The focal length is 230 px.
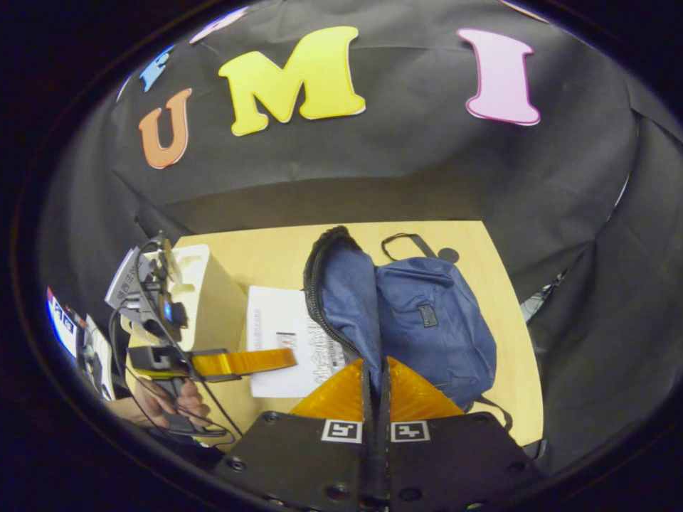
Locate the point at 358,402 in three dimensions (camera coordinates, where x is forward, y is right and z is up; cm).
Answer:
(8.5, 0.4, -7.6)

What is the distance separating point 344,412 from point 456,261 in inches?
18.77

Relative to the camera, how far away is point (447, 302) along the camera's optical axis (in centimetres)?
37.2

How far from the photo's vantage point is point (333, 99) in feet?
1.218

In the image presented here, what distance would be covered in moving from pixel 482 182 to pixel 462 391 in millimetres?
490

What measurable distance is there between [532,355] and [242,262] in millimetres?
729

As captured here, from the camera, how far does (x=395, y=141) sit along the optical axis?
41.1 cm

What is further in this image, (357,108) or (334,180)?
(334,180)

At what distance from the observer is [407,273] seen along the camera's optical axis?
416 mm

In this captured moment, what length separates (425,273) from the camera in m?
0.409

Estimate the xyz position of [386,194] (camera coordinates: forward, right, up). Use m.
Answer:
(0.524, 0.104, 0.168)

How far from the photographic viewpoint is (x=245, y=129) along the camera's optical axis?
450 millimetres

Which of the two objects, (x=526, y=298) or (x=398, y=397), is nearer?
(x=398, y=397)

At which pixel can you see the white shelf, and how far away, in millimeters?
[189, 284], 344 millimeters

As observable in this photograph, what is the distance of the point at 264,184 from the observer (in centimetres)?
55.7

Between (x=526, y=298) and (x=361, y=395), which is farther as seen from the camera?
(x=526, y=298)

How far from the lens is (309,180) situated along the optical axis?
0.527 metres

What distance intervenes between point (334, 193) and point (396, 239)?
204mm

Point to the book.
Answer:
(279,335)
